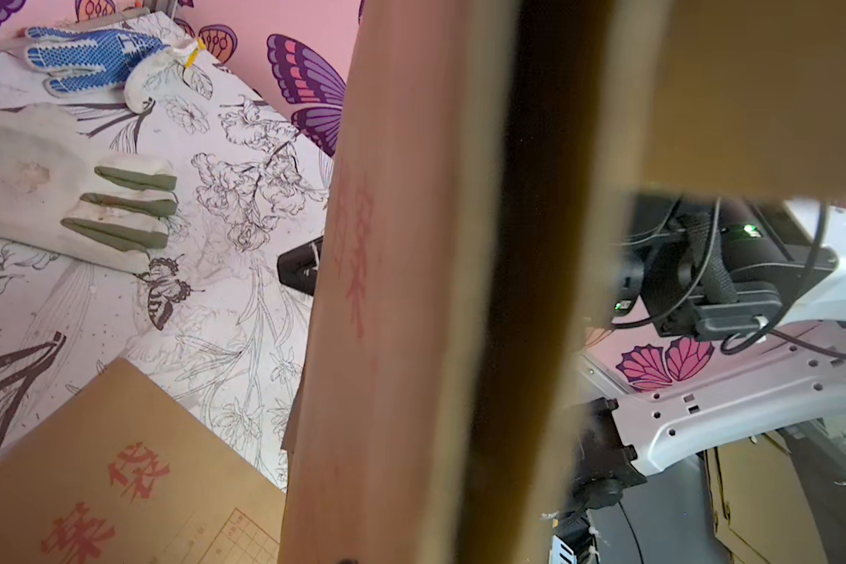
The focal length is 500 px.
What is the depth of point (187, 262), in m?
0.528
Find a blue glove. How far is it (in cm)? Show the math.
Location: (87, 61)
Opposite edges: (94, 89), (96, 30)
Apparent size = √((96 − 94)² + (89 − 30)²) = 59 px
True size ≈ 7.3 cm
Distance = focal length × true size ÷ apparent size = 500 × 7.3 ÷ 59 = 61.9 cm
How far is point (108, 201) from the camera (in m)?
0.504
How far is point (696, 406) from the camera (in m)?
0.457
